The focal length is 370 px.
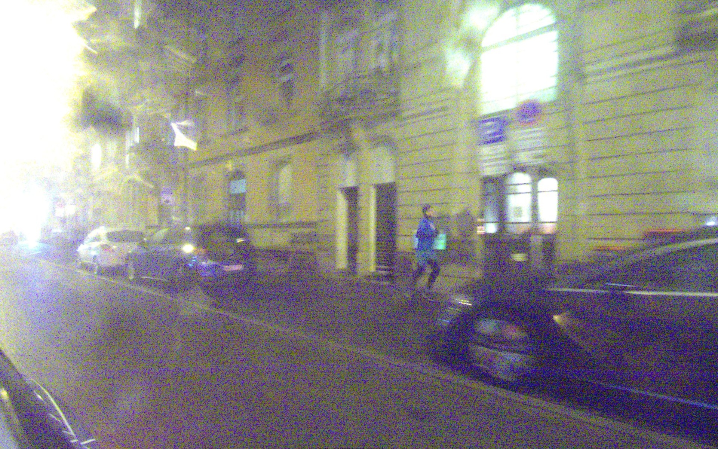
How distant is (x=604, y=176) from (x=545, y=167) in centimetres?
173

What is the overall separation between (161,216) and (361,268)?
13398 mm

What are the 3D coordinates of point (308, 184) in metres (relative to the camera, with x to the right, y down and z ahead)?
(-1.34, -1.15, 11.25)

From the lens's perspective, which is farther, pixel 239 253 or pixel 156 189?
pixel 156 189

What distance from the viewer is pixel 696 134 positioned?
5.48 meters

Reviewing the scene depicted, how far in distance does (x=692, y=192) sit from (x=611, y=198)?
39.2 inches

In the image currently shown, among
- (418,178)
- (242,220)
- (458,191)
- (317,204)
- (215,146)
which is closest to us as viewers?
(458,191)

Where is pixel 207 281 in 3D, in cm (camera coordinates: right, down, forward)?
(-320, 125, 816)

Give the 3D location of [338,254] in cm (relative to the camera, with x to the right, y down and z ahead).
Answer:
(-42, 89, 1084)

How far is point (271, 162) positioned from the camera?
1263 centimetres

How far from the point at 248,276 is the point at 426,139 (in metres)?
5.16

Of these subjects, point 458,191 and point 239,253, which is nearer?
point 458,191

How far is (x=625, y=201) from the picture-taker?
6050 mm

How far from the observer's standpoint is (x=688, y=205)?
5546 mm

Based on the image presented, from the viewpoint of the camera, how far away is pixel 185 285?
8057 mm

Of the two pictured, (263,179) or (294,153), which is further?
(263,179)

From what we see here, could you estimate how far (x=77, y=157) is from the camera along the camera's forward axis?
30007 millimetres

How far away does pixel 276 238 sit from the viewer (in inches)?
486

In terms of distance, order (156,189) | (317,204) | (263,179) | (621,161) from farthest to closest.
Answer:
(156,189)
(263,179)
(317,204)
(621,161)

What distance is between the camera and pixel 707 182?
5.45 metres

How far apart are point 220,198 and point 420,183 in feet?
30.3

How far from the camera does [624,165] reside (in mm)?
6057

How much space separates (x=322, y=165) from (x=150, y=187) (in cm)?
1201
